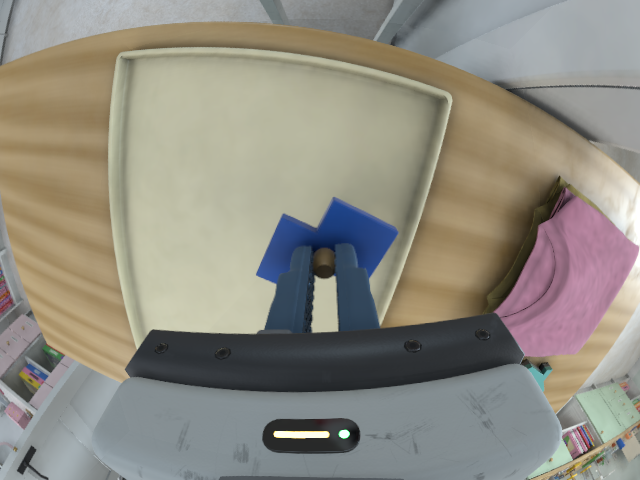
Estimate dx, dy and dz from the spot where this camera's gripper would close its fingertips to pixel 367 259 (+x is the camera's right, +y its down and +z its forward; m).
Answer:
(0.026, 0.000, 0.004)

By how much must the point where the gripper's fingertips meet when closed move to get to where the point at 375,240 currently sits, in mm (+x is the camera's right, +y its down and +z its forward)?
(30, -11, -2)

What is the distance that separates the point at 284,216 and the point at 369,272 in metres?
0.062

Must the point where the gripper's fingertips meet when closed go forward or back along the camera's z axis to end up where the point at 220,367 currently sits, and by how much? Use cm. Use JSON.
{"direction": "back", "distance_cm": 9.9}

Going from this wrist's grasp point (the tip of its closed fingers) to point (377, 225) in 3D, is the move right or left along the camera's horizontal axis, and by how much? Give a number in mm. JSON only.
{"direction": "right", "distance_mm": 30}

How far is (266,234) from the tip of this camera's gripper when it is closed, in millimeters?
82

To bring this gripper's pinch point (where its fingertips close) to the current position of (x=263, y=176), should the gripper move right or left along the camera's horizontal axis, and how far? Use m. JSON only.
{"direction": "left", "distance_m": 0.046}

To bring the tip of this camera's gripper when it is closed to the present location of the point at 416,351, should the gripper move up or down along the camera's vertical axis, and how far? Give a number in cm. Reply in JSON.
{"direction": "down", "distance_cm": 1.6}

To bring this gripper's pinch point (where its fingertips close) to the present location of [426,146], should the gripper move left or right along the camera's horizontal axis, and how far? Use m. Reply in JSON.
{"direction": "right", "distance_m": 0.078}

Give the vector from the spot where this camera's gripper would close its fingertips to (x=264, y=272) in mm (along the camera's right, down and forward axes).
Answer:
(-37, 9, 9)

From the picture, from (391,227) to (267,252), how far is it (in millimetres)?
75

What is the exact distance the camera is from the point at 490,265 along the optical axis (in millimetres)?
241

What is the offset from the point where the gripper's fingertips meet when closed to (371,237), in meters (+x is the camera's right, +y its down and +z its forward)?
(0.027, -0.013, -0.002)

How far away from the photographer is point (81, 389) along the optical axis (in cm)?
88.4

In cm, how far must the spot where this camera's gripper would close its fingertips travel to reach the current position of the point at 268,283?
10.2

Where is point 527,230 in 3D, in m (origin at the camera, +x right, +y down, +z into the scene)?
(0.204, -0.009, 0.225)

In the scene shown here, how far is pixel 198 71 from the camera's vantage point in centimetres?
17.6

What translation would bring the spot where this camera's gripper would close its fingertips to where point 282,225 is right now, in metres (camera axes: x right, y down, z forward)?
(-0.024, -0.020, -0.004)

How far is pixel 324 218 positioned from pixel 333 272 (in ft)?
0.101

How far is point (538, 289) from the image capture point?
22.0cm
